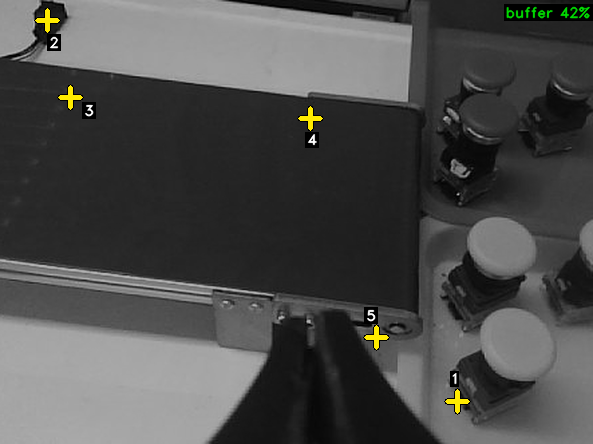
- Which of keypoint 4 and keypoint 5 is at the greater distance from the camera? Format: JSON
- {"result": "keypoint 4"}
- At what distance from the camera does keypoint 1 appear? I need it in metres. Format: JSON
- {"result_m": 0.394}
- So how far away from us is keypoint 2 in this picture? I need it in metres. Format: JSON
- {"result_m": 0.558}
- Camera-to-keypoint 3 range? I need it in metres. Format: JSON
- {"result_m": 0.427}
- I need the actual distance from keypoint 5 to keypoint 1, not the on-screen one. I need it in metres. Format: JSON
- {"result_m": 0.071}
